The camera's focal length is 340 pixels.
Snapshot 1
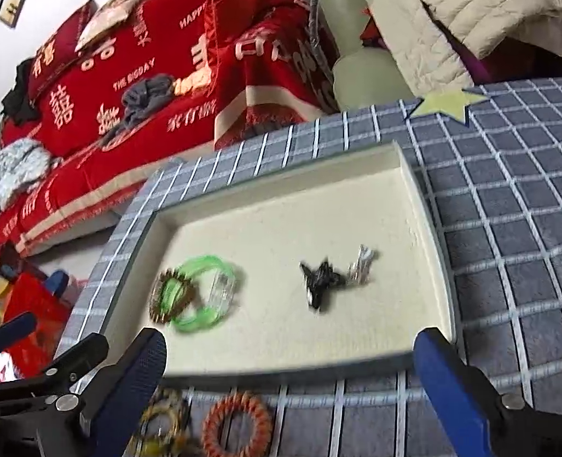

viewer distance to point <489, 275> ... 0.202 m
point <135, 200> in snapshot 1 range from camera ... 0.518 m
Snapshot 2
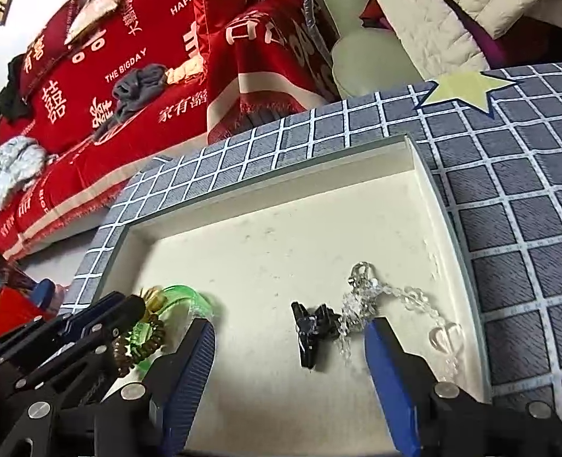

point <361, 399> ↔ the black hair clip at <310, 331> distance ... 0.048 m
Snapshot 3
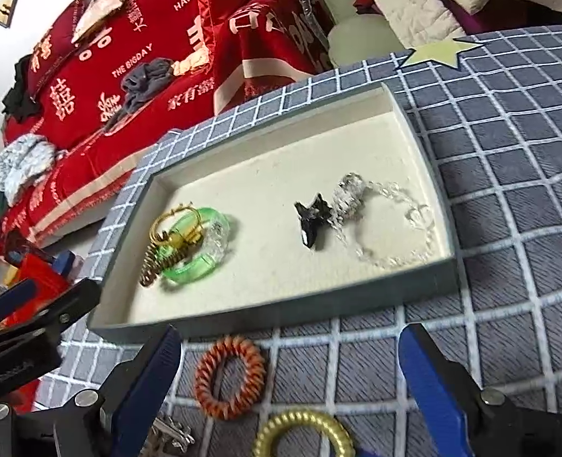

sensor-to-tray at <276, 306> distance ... 0.184 m
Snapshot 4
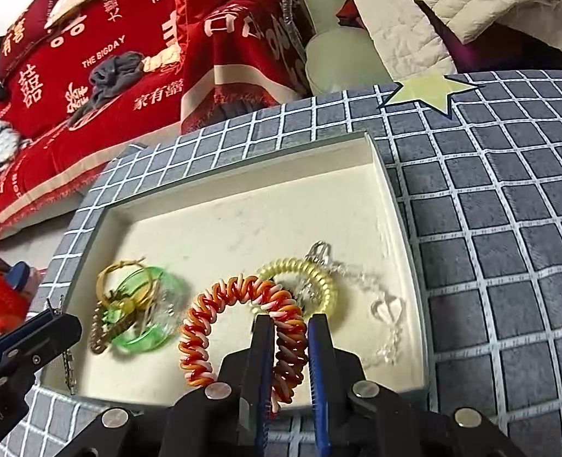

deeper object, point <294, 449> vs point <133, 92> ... point <133, 92>
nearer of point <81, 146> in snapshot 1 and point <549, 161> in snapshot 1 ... point <549, 161> in snapshot 1
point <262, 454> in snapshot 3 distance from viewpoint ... 0.152 m
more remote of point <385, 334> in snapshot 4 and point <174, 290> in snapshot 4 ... point <174, 290> in snapshot 4
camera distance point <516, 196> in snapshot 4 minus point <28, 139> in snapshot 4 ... -1.433 m
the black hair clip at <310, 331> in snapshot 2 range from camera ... 0.181 m
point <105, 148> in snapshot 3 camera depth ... 1.268 m
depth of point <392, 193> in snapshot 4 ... 0.220 m
